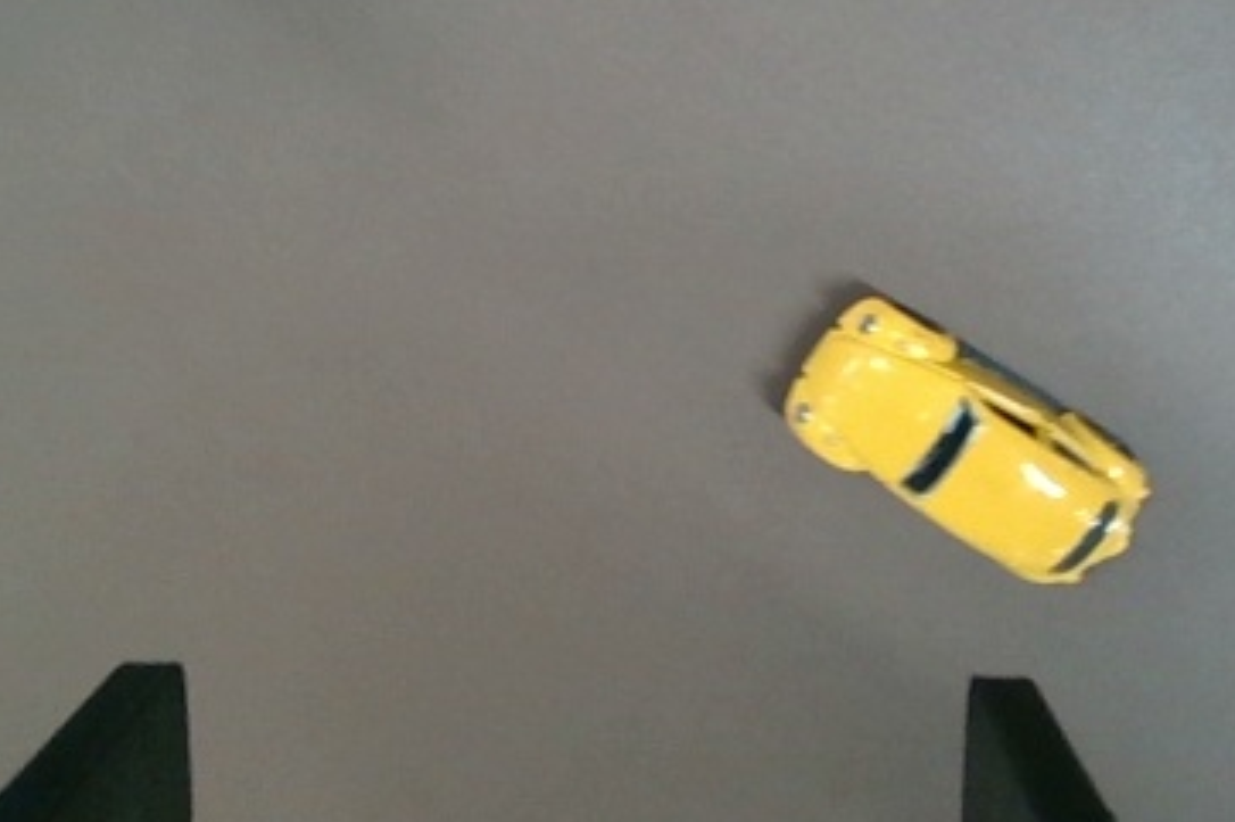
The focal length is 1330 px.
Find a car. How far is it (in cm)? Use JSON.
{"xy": [898, 404], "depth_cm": 35.9}
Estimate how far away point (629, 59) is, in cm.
36.3
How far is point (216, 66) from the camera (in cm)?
36.5
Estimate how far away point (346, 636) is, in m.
0.410
